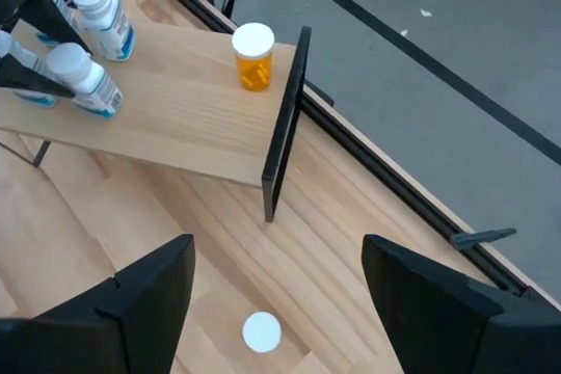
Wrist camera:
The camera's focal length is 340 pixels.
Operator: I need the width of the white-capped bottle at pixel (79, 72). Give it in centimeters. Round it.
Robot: 4 centimeters.
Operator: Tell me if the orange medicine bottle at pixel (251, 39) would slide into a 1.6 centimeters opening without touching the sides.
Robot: No.
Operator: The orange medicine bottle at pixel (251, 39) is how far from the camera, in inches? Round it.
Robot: 14 inches.
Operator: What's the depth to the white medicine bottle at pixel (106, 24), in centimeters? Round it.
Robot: 38 centimeters.
